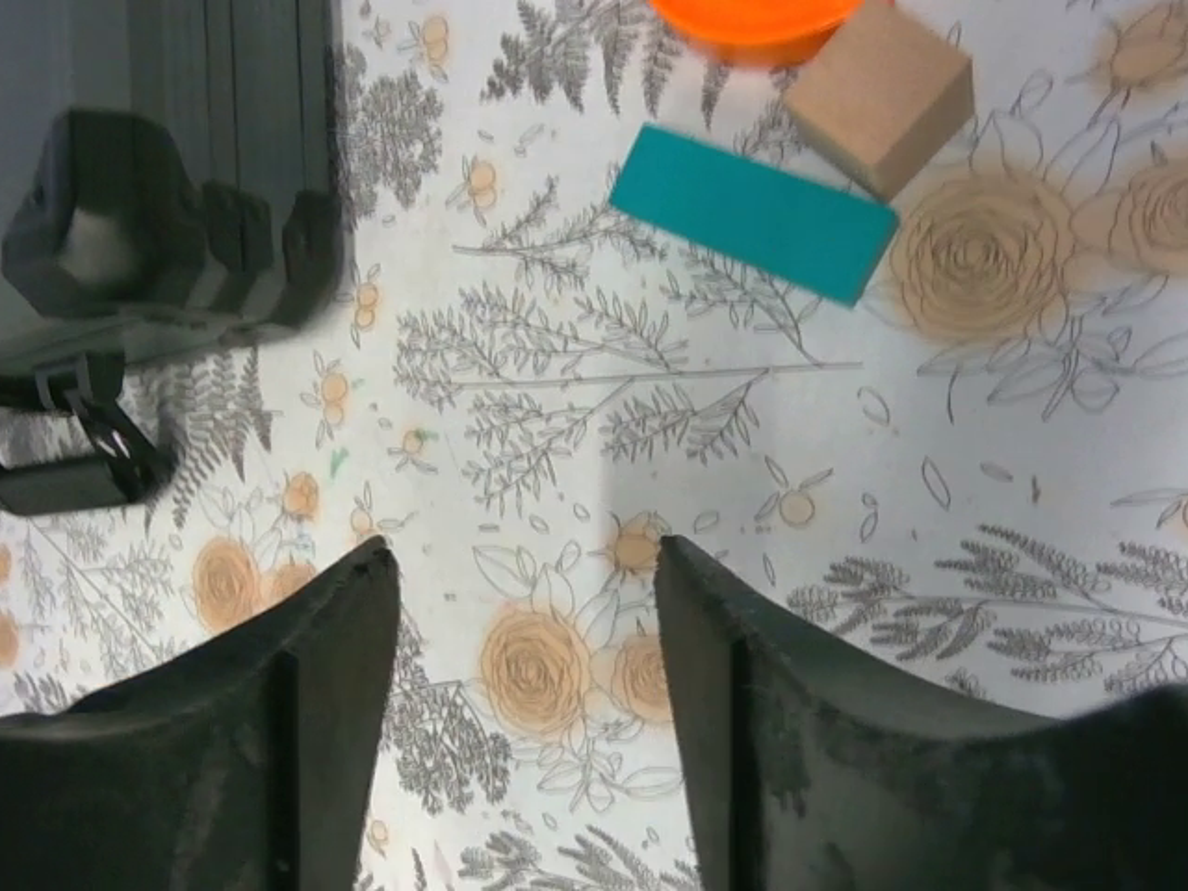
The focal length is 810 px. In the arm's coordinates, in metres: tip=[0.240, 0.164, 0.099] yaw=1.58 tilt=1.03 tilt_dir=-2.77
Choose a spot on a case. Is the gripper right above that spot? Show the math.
Case: pixel (39, 175)
Going straight down, the gripper lands at: (699, 532)
Offset right in the image ≈ -0.156 m
Offset up in the image ≈ 0.102 m
Image right, in the arm's axes = (cos(yaw), sin(yaw)) = (cos(1.58), sin(1.58)) = (-0.009, 1.000)
Image up, in the arm's axes = (-sin(yaw), cos(yaw)) = (-1.000, -0.009)
Move = offset right * image right + offset up * image up = -0.156 * (-0.009, 1.000) + 0.102 * (-1.000, -0.009) = (-0.101, -0.157) m
New position = tip + move = (0.240, 0.164) + (-0.101, -0.157) = (0.139, 0.007) m
Length of the move = sqrt((-0.101)^2 + (-0.157)^2) = 0.187 m
Lined up (within 0.02 m)? 0.187 >= 0.02, so no
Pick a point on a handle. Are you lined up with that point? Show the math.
Handle: pixel (110, 477)
Going straight down, the gripper lands at: (699, 532)
Offset right in the image ≈ -0.246 m
Offset up in the image ≈ 0.019 m
Image right, in the arm's axes = (cos(yaw), sin(yaw)) = (cos(1.58), sin(1.58)) = (-0.009, 1.000)
Image up, in the arm's axes = (-sin(yaw), cos(yaw)) = (-1.000, -0.009)
Move = offset right * image right + offset up * image up = -0.246 * (-0.009, 1.000) + 0.019 * (-1.000, -0.009) = (-0.017, -0.246) m
New position = tip + move = (0.240, 0.164) + (-0.017, -0.246) = (0.223, -0.082) m
Length of the move = sqrt((-0.017)^2 + (-0.246)^2) = 0.247 m
Lined up (within 0.02 m)? 0.247 >= 0.02, so no
